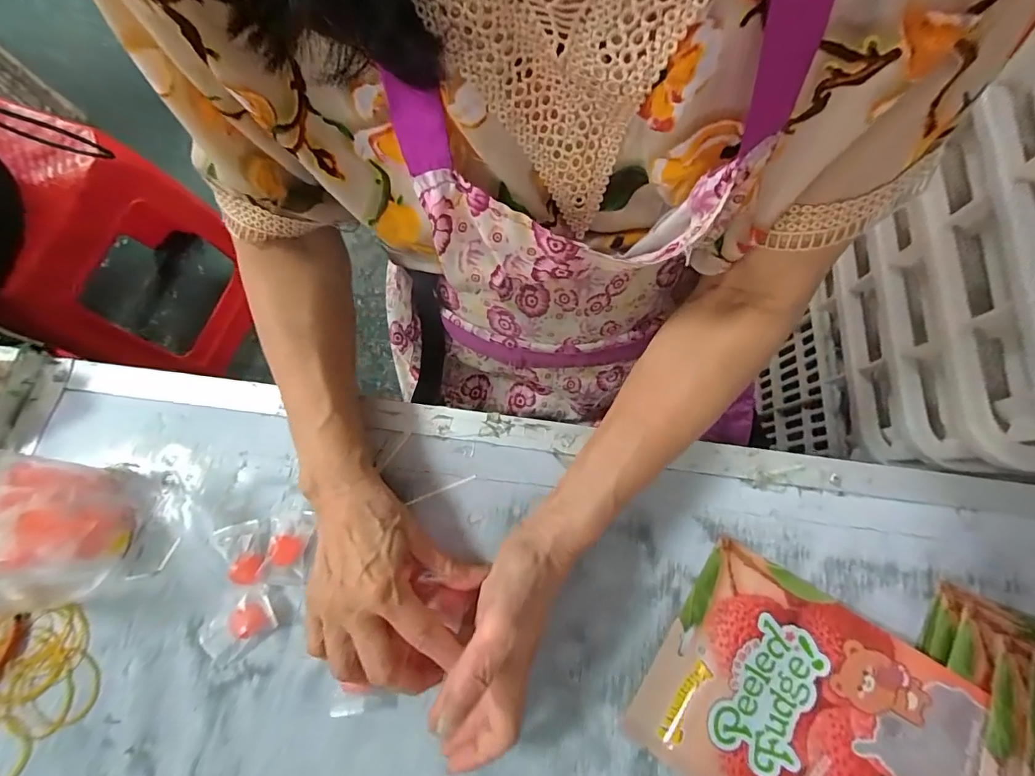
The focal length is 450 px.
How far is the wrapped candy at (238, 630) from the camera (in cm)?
31.6
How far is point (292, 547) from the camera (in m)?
0.32
